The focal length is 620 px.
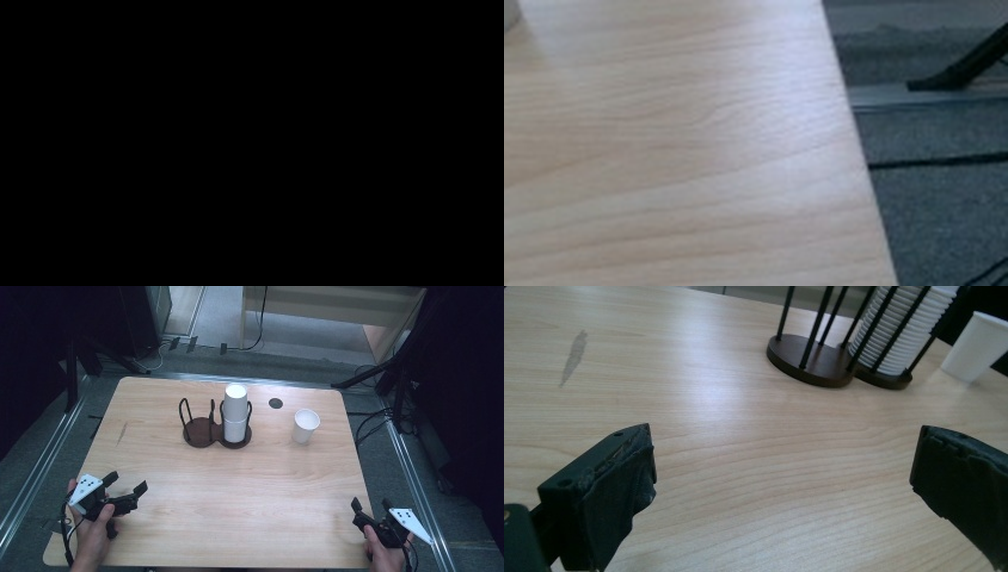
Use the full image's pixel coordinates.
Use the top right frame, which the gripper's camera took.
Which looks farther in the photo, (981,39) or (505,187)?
(981,39)

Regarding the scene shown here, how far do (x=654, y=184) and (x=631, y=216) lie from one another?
0.016 m

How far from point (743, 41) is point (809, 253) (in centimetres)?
13.0

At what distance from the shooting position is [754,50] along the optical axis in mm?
271

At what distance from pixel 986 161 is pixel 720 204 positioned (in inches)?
45.21

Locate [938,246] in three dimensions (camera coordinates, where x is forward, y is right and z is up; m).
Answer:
(1.075, 0.305, -0.178)

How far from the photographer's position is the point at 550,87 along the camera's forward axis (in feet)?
0.843

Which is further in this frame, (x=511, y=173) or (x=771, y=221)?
(x=511, y=173)

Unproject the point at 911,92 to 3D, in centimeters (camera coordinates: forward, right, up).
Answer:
(144.2, 34.6, 11.0)

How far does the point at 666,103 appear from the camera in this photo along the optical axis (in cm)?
24.0

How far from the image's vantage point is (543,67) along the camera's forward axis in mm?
272

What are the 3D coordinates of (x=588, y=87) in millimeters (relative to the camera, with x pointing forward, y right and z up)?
(255, -70, 23)

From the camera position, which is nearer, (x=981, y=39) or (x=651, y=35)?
(x=651, y=35)

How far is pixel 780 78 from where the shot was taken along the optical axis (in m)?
0.251

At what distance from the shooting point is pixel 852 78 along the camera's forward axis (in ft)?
4.948

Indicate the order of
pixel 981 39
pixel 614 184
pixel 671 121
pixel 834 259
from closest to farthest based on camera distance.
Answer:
1. pixel 834 259
2. pixel 614 184
3. pixel 671 121
4. pixel 981 39

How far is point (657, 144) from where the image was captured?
22.0 centimetres

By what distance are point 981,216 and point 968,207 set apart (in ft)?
0.090

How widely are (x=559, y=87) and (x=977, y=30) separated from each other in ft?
5.134

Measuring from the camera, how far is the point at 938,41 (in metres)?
1.621

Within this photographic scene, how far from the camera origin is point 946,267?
1040mm

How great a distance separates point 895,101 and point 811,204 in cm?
126.5

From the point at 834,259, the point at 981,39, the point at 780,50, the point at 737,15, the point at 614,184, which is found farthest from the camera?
the point at 981,39
